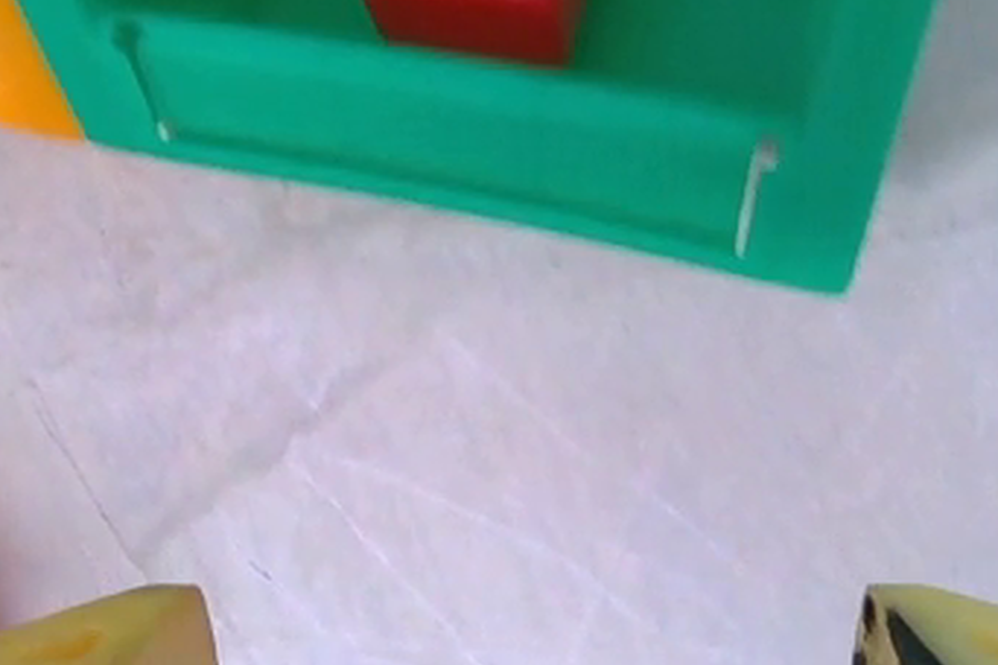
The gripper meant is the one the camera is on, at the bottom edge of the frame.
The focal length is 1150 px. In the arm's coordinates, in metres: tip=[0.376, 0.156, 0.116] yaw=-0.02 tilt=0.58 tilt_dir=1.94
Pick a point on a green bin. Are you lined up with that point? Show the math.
Green bin: at (471, 138)
Going straight down, the gripper lands at: (677, 463)
Error right in the image ≈ -0.022 m
Error up in the image ≈ 0.051 m
Image right, in the arm's axes = (cos(yaw), sin(yaw)) = (cos(-0.02), sin(-0.02)) = (1.000, -0.020)
Image up, in the arm's axes = (-sin(yaw), cos(yaw)) = (0.020, 1.000)
Move = error right × image right + error up × image up = -0.022 × (1.000, -0.020) + 0.051 × (0.020, 1.000) = (-0.021, 0.051) m
Target = tip + move = (0.376, 0.156) + (-0.021, 0.051) = (0.355, 0.207) m
Length of the move = √((-0.021)² + 0.051²) = 0.055 m
Lined up (within 0.02 m)? 0.055 ≥ 0.02, so no
